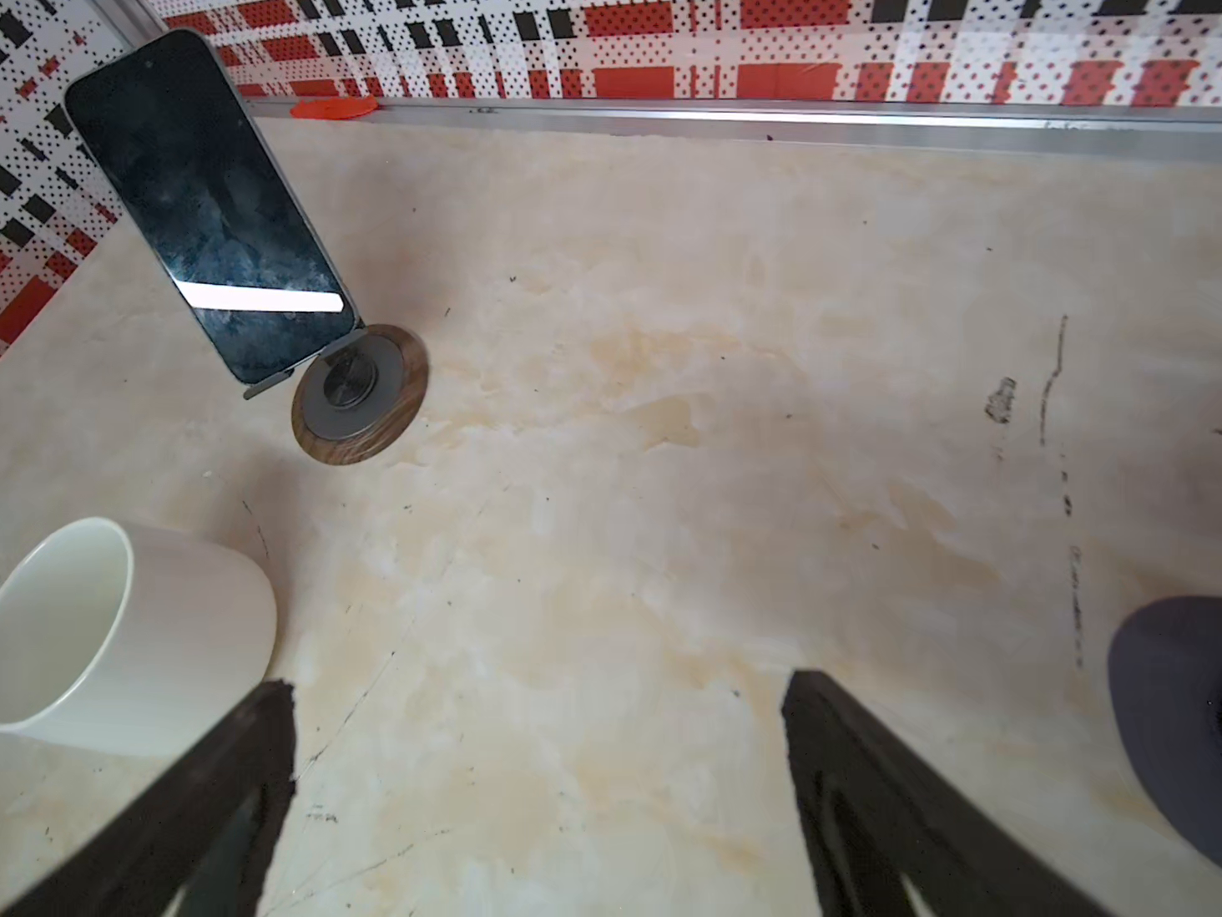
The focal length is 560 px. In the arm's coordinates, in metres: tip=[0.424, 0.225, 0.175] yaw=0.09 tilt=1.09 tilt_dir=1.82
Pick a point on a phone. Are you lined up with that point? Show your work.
Phone: pixel (159, 114)
Going straight down, the gripper lands at: (650, 786)
Offset right in the picture ≈ -0.181 m
Offset up in the picture ≈ 0.238 m
Picture right, in the arm's axes = (cos(yaw), sin(yaw)) = (cos(0.09), sin(0.09)) = (0.996, 0.090)
Picture up, in the arm's axes = (-sin(yaw), cos(yaw)) = (-0.090, 0.996)
Move = offset right × picture right + offset up × picture up = -0.181 × (0.996, 0.090) + 0.238 × (-0.090, 0.996) = (-0.202, 0.221) m
Target = tip + move = (0.424, 0.225) + (-0.202, 0.221) = (0.222, 0.446) m
Length of the move = √((-0.202)² + 0.221²) = 0.299 m
Lined up (within 0.02 m)? 0.299 ≥ 0.02, so no
